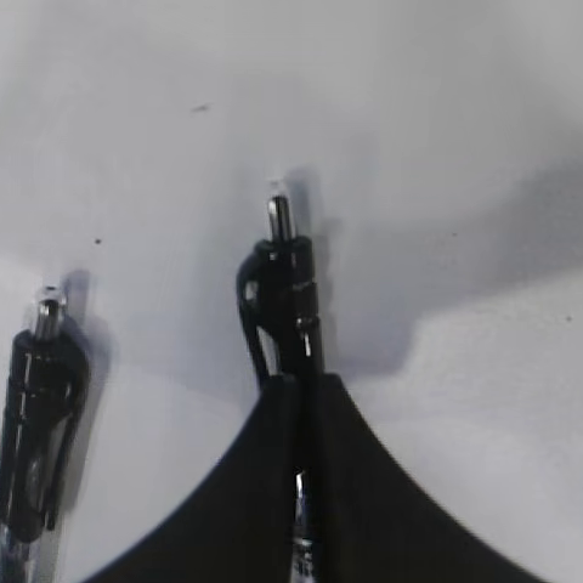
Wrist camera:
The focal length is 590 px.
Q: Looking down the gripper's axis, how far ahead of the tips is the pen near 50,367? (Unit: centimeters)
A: 0.6 centimeters
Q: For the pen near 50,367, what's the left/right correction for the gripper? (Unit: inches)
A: left by 2.0 inches
